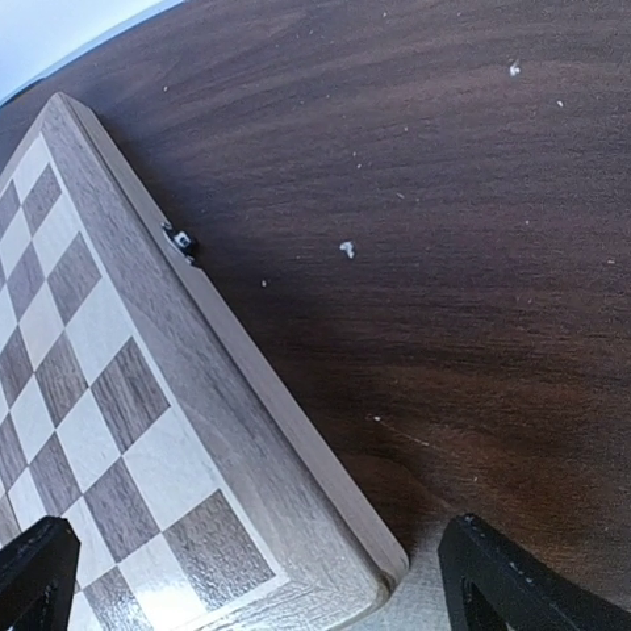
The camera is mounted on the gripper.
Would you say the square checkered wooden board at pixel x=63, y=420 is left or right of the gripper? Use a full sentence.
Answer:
To bring the tool in line with the square checkered wooden board at pixel x=63, y=420, nudge it left.
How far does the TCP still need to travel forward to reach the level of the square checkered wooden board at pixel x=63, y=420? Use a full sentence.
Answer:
The forward offset of the square checkered wooden board at pixel x=63, y=420 from the gripper's fingertips along the gripper's axis is 0.073m.
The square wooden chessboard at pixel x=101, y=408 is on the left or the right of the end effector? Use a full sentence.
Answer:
To reach the square wooden chessboard at pixel x=101, y=408, the hand has to go left.
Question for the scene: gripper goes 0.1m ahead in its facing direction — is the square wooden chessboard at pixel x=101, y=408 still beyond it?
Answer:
no
